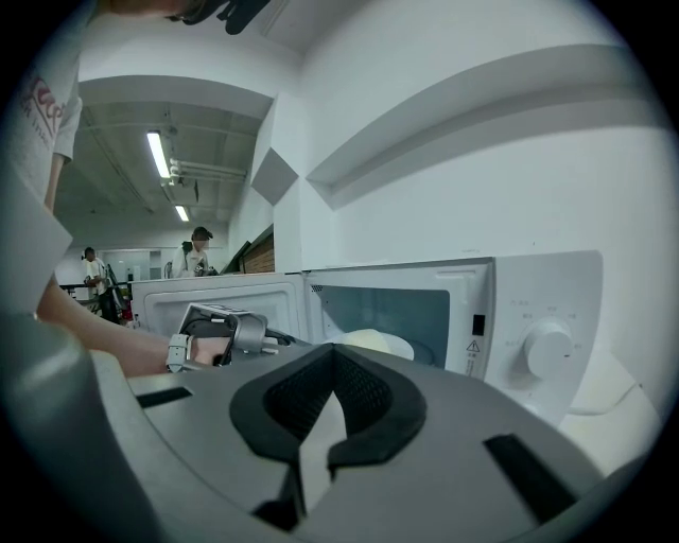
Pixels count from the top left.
Query: how far is it point (x=368, y=176) to point (x=253, y=146)
Answer in m.
Result: 2.78 m
Query: Where along the depth axis is point (x=277, y=335), counting from the camera? Answer in m.
Result: 0.19 m
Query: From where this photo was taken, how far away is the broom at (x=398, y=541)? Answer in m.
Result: No broom in view, so I can't say.
